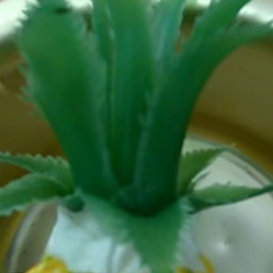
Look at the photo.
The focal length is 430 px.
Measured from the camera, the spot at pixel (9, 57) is 12 centimetres away.
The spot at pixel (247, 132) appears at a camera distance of 15 centimetres.
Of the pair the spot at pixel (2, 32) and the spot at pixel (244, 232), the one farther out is the spot at pixel (244, 232).
